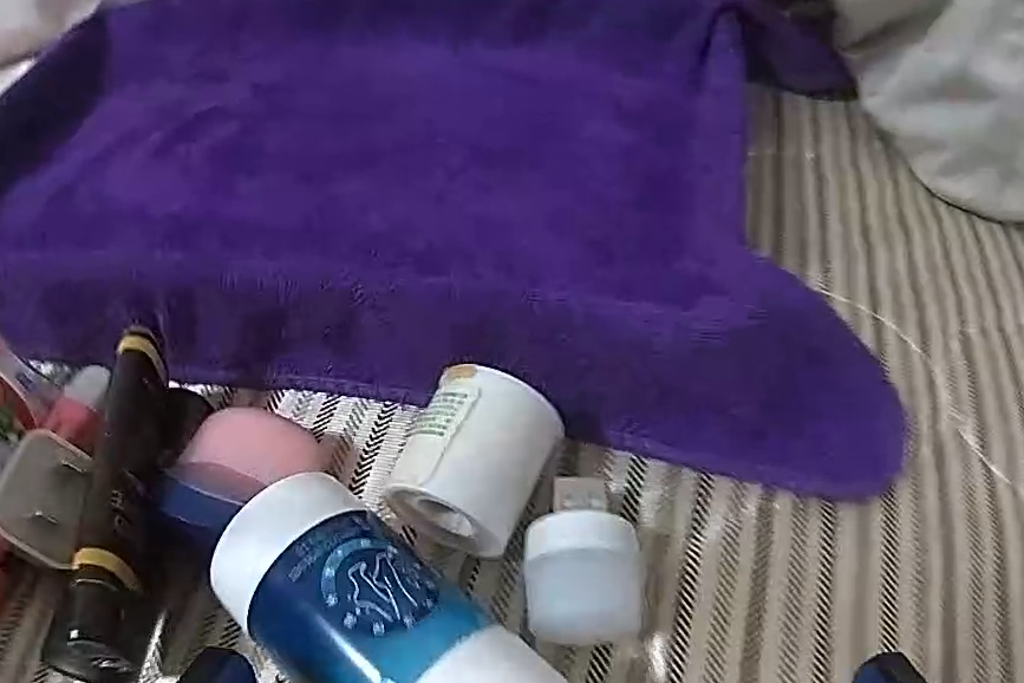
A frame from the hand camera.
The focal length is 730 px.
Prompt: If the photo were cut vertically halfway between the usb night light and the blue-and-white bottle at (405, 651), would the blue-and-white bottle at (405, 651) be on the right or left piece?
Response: Left

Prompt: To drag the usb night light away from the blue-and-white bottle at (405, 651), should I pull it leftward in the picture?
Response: No

